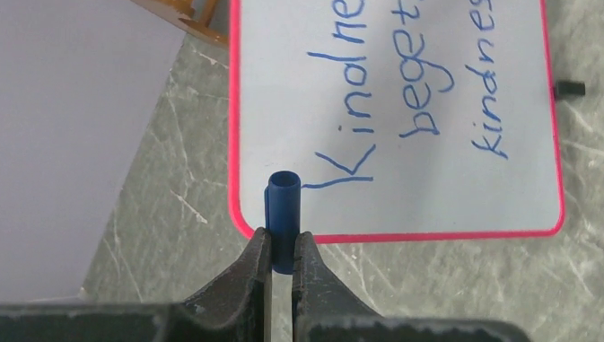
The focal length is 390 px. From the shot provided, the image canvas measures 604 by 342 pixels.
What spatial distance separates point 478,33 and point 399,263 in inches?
9.83

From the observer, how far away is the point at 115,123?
66.2cm

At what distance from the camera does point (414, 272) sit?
0.427 meters

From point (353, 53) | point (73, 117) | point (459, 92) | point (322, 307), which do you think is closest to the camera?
point (322, 307)

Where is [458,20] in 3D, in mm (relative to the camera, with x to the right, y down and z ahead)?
(127, -122, 316)

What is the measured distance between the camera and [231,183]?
9.20 inches

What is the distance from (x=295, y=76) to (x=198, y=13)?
0.425 metres

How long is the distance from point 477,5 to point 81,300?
83.0cm

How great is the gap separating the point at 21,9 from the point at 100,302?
0.501 meters

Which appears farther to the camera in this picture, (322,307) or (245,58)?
(245,58)

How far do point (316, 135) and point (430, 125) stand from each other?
3.77 inches

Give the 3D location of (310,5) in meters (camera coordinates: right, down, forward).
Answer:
(0.006, -0.114, 0.273)

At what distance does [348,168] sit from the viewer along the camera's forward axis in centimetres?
26.5

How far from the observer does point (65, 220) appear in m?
0.676

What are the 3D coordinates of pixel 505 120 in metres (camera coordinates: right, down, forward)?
(0.169, -0.042, 0.321)

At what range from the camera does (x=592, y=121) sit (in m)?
0.360

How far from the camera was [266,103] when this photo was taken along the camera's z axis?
250mm

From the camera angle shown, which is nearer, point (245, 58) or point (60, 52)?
point (245, 58)

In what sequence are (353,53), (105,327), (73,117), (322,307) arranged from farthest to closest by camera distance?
(73,117)
(353,53)
(322,307)
(105,327)

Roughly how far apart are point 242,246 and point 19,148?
14.24 inches

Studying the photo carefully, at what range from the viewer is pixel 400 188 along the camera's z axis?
27.8cm

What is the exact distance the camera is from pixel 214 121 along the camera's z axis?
24.36 inches

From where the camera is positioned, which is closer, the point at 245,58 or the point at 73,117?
the point at 245,58
